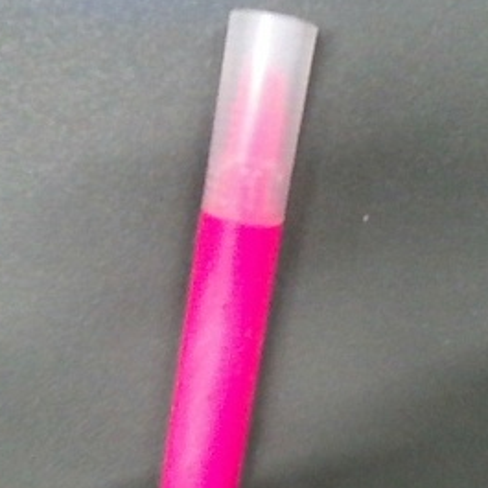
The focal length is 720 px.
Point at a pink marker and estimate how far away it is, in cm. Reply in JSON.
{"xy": [269, 45], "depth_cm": 12.5}
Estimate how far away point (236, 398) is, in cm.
13.9
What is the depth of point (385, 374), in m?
0.149
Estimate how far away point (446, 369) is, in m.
0.149
